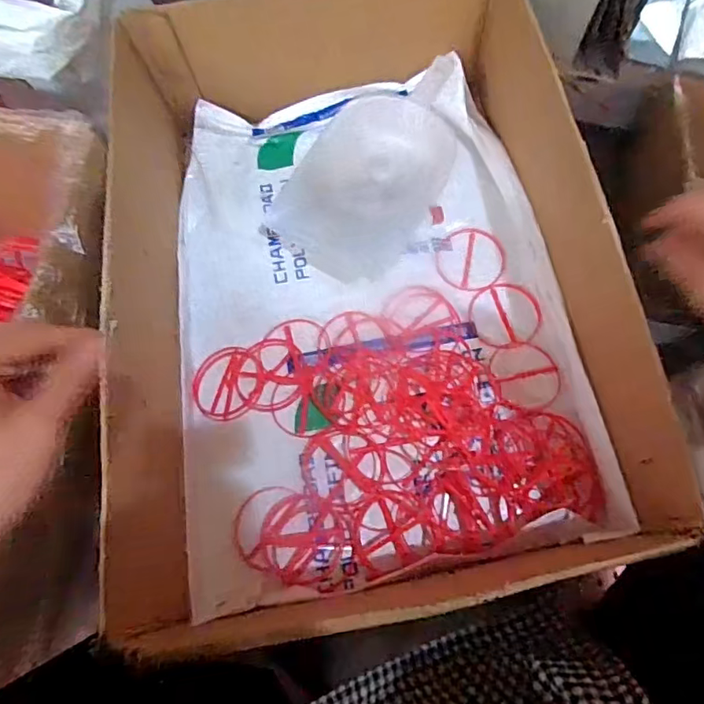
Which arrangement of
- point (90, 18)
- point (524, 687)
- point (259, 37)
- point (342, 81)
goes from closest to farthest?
point (524, 687)
point (90, 18)
point (259, 37)
point (342, 81)

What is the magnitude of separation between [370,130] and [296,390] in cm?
32.3

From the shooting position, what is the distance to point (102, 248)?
0.472 metres

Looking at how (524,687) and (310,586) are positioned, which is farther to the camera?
(310,586)

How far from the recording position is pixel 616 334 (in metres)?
0.477

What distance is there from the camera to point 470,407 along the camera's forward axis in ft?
1.922

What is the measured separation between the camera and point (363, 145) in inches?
25.43

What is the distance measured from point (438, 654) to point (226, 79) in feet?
2.083

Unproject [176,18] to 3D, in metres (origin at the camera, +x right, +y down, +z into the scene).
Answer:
(-0.174, -0.332, 0.540)

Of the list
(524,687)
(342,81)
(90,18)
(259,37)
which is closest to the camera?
(524,687)

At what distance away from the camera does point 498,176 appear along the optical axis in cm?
63.1

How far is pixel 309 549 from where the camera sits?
1.839 feet

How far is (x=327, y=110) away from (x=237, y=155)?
12.4 cm

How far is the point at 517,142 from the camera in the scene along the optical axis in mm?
608

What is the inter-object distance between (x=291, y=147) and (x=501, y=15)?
0.275m

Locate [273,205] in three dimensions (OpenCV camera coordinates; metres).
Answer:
(-0.093, -0.175, 0.647)

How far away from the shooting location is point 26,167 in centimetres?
48.1

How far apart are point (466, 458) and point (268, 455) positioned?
21.0cm

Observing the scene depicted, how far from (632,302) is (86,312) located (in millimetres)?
464

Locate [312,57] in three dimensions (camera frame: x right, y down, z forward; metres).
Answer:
(-0.045, -0.345, 0.627)

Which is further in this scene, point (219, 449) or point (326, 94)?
point (326, 94)

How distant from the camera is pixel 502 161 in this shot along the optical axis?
24.75 inches

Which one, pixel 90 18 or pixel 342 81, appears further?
pixel 342 81
